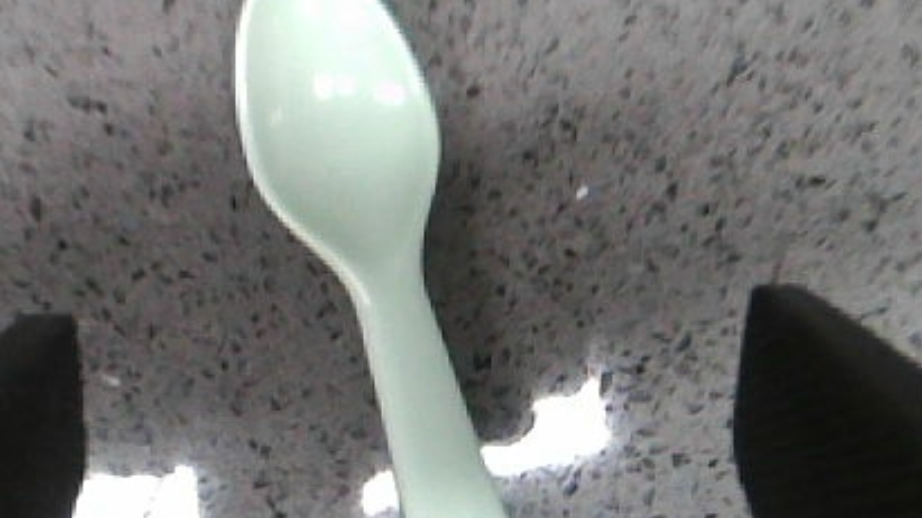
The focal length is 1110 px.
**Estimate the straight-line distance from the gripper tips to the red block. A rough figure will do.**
I don't see any red block in this image.

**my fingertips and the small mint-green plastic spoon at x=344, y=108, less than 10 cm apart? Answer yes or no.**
yes

